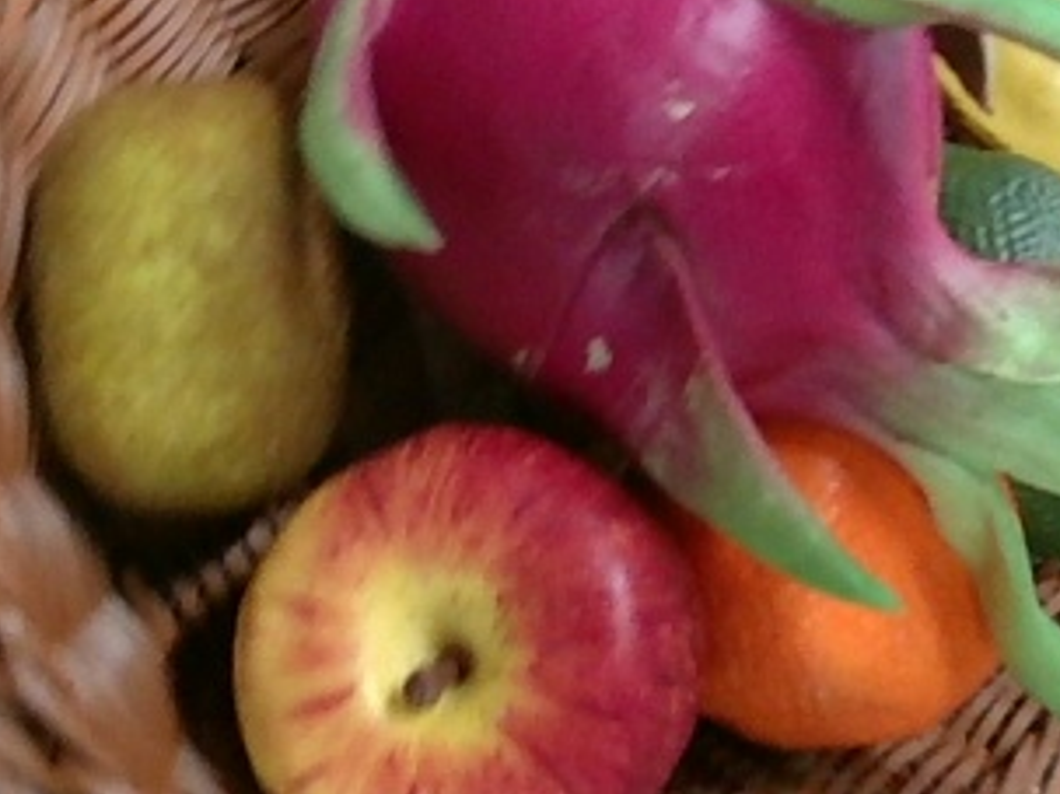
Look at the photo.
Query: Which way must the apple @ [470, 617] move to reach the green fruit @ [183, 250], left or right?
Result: Left
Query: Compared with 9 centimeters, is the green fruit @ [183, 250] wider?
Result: Nope
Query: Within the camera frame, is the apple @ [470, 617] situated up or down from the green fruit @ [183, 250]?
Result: Down
